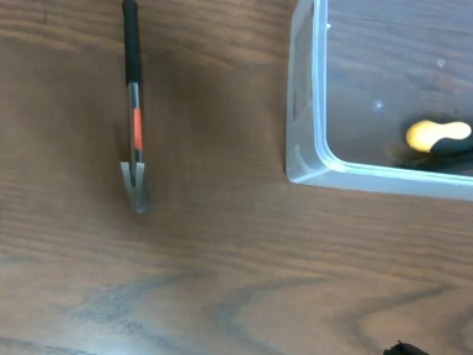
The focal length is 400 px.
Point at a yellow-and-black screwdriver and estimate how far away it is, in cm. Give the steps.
Location: (456, 137)
Endpoints: (465, 122), (465, 153)
Span in the image = 153 − 122 = 31 px
True span ≈ 2.7 cm
Distance from the camera = focal length × true span ÷ span in the image = 400 × 2.7 ÷ 31 = 34.8 cm
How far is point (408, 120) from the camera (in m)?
0.366
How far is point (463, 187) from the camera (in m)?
0.282
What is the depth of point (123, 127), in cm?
34.1
